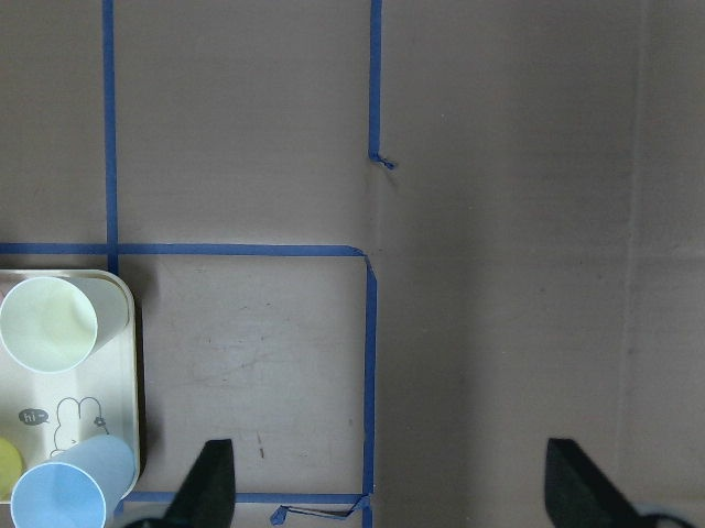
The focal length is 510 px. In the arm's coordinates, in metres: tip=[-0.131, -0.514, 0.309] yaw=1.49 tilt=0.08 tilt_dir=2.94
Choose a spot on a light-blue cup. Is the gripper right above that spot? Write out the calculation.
Light-blue cup: pixel (74, 490)
Spot straight below the gripper: (368, 317)
Error right in the image ≈ -0.271 m
Error up in the image ≈ -0.151 m
Image right, in the arm's axes = (cos(yaw), sin(yaw)) = (cos(1.49), sin(1.49)) = (0.081, 0.997)
Image up, in the arm's axes = (-sin(yaw), cos(yaw)) = (-0.997, 0.081)
Move = error right * image right + error up * image up = -0.271 * (0.081, 0.997) + (-0.151) * (-0.997, 0.081) = (0.129, -0.282) m
Target = tip + move = (-0.131, -0.514) + (0.129, -0.282) = (-0.002, -0.796) m
Length of the move = sqrt(0.129^2 + (-0.282)^2) = 0.310 m
Lined up (within 0.02 m)? 0.310 >= 0.02, so no
